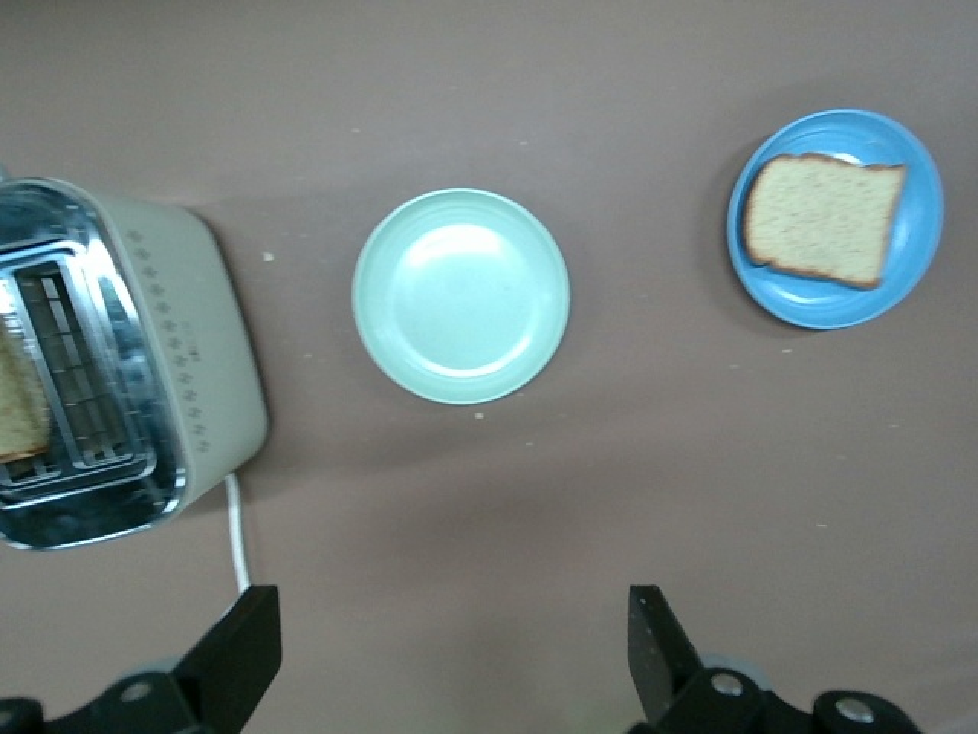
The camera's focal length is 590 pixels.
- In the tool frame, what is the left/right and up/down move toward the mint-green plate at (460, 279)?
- 22 mm to the left and 116 mm up
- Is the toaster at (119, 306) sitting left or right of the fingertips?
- Left
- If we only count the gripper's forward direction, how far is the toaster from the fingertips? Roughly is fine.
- About 233 mm
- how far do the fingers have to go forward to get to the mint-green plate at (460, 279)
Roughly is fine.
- About 412 mm
